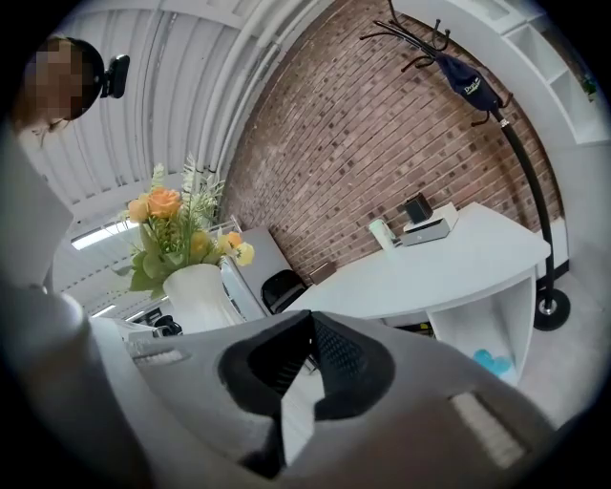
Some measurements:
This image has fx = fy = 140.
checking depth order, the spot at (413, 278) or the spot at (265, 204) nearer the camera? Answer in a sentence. The nearer one is the spot at (413, 278).
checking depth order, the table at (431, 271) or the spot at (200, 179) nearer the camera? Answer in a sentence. The nearer one is the table at (431, 271).
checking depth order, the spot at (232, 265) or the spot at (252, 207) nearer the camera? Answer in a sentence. The nearer one is the spot at (232, 265).
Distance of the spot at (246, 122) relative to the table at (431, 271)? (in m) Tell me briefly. Somewhere around 2.03 metres.
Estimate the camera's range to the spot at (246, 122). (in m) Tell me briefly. Estimated at 1.29 metres.
